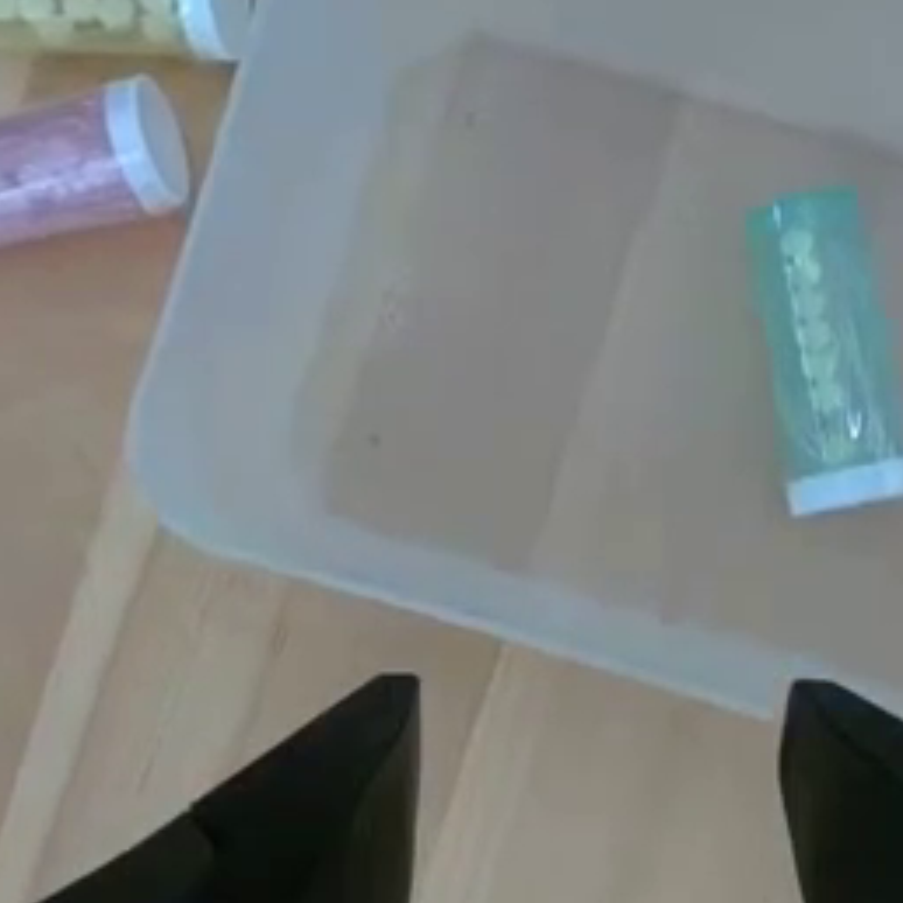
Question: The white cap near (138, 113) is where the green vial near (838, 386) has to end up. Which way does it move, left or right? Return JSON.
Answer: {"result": "left"}

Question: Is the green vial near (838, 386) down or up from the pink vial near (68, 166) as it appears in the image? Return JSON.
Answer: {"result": "down"}

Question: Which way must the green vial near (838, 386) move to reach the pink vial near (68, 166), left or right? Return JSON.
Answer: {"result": "left"}

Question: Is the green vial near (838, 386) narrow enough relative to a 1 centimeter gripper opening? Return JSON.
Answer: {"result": false}

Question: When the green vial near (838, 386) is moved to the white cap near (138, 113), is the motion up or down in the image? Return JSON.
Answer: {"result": "up"}

